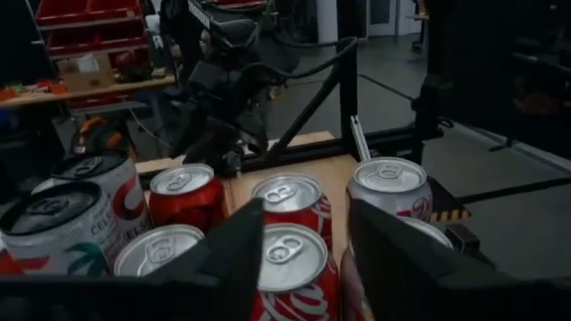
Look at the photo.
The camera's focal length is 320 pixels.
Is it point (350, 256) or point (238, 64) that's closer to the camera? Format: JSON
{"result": "point (350, 256)"}
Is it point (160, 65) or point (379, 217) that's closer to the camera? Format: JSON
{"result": "point (379, 217)"}
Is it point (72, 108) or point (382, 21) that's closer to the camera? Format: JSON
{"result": "point (72, 108)"}
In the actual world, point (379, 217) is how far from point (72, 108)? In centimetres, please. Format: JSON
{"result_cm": 428.5}
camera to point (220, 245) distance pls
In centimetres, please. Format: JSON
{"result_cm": 7.0}
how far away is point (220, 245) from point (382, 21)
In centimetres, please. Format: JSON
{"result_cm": 623.0}
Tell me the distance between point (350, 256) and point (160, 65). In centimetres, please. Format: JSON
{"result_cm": 295.7}
